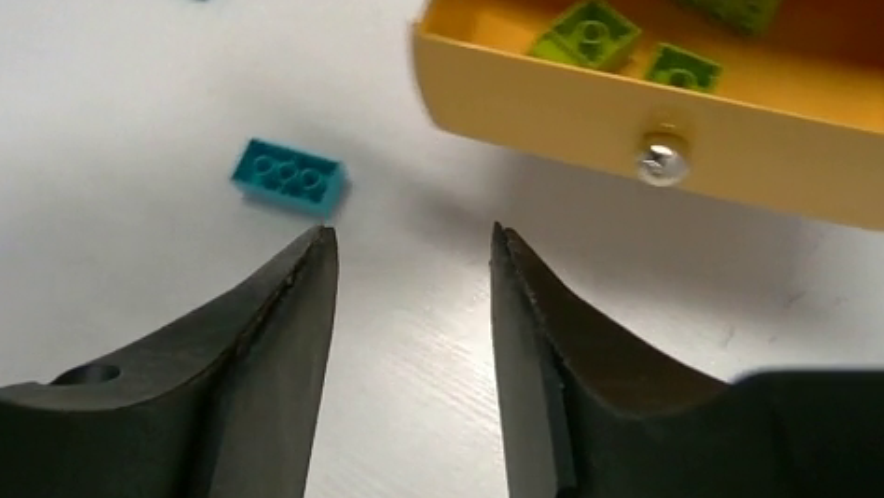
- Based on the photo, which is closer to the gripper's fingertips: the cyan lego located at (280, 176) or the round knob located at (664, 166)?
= round knob
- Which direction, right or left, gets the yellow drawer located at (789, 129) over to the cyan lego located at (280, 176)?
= left
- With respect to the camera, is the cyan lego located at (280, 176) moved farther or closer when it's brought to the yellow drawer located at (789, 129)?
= closer
